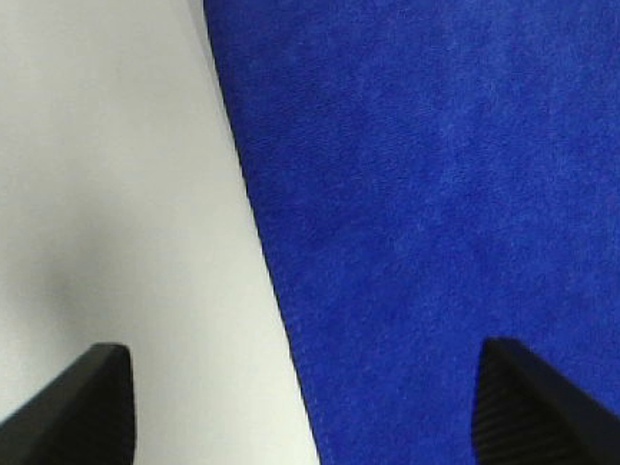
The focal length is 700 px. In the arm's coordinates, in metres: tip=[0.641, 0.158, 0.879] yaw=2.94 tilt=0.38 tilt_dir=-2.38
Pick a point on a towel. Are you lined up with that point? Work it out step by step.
Towel: pixel (490, 153)
Where the gripper would land: (206, 269)
Gap right in the picture ≈ 0.117 m
Gap up in the picture ≈ 0.046 m
Picture right, in the arm's axes = (cos(yaw), sin(yaw)) = (cos(2.94), sin(2.94)) = (-0.980, 0.200)
Picture up, in the arm's axes = (-sin(yaw), cos(yaw)) = (-0.200, -0.980)
Move = gap right × picture right + gap up × picture up = 0.117 × (-0.980, 0.200) + 0.046 × (-0.200, -0.980) = (-0.124, -0.022) m
Goal = tip + move = (0.641, 0.158) + (-0.124, -0.022) = (0.517, 0.136) m
Length of the move = √((-0.124)² + (-0.022)²) = 0.126 m
Lined up (within 0.02 m)? 0.126 ≥ 0.02, so no
